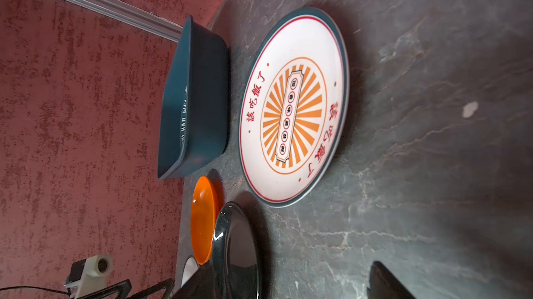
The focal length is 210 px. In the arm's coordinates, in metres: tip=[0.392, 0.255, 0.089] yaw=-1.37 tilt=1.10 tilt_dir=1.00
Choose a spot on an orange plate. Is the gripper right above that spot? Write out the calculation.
Orange plate: pixel (204, 206)
Going straight down, the gripper lands at: (376, 253)
Error right in the image ≈ -0.354 m
Error up in the image ≈ 0.025 m
Image right, in the arm's axes = (cos(yaw), sin(yaw)) = (cos(-1.37), sin(-1.37)) = (0.199, -0.980)
Image up, in the arm's axes = (-sin(yaw), cos(yaw)) = (0.980, 0.199)
Move = error right · image right + error up · image up = -0.354 · (0.199, -0.980) + 0.025 · (0.980, 0.199) = (-0.046, 0.352) m
New position = tip + move = (0.392, 0.255) + (-0.046, 0.352) = (0.346, 0.607) m
Length of the move = √((-0.046)² + 0.352²) = 0.355 m
Lined up (within 0.02 m)? 0.355 ≥ 0.02, so no
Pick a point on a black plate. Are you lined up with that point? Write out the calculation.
Black plate: pixel (235, 260)
Going straight down, the gripper lands at: (376, 253)
Error right in the image ≈ -0.214 m
Error up in the image ≈ -0.043 m
Image right, in the arm's axes = (cos(yaw), sin(yaw)) = (cos(-1.37), sin(-1.37)) = (0.199, -0.980)
Image up, in the arm's axes = (-sin(yaw), cos(yaw)) = (0.980, 0.199)
Move = error right · image right + error up · image up = -0.214 · (0.199, -0.980) + (-0.043) · (0.980, 0.199) = (-0.085, 0.201) m
New position = tip + move = (0.392, 0.255) + (-0.085, 0.201) = (0.307, 0.456) m
Length of the move = √((-0.085)² + 0.201²) = 0.218 m
Lined up (within 0.02 m)? 0.218 ≥ 0.02, so no
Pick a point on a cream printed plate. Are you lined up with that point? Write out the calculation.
Cream printed plate: pixel (294, 103)
Going straight down, the gripper lands at: (376, 253)
Error right in the image ≈ -0.073 m
Error up in the image ≈ 0.124 m
Image right, in the arm's axes = (cos(yaw), sin(yaw)) = (cos(-1.37), sin(-1.37)) = (0.199, -0.980)
Image up, in the arm's axes = (-sin(yaw), cos(yaw)) = (0.980, 0.199)
Move = error right · image right + error up · image up = -0.073 · (0.199, -0.980) + 0.124 · (0.980, 0.199) = (0.107, 0.096) m
New position = tip + move = (0.392, 0.255) + (0.107, 0.096) = (0.499, 0.351) m
Length of the move = √(0.107² + 0.096²) = 0.144 m
Lined up (within 0.02 m)? 0.144 ≥ 0.02, so no
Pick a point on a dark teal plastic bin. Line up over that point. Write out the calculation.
Dark teal plastic bin: pixel (194, 119)
Going straight down, the gripper lands at: (376, 253)
Error right in the image ≈ -0.234 m
Error up in the image ≈ 0.145 m
Image right, in the arm's axes = (cos(yaw), sin(yaw)) = (cos(-1.37), sin(-1.37)) = (0.199, -0.980)
Image up, in the arm's axes = (-sin(yaw), cos(yaw)) = (0.980, 0.199)
Move = error right · image right + error up · image up = -0.234 · (0.199, -0.980) + 0.145 · (0.980, 0.199) = (0.096, 0.258) m
New position = tip + move = (0.392, 0.255) + (0.096, 0.258) = (0.488, 0.513) m
Length of the move = √(0.096² + 0.258²) = 0.275 m
Lined up already (within 0.02 m)? 0.275 ≥ 0.02, so no
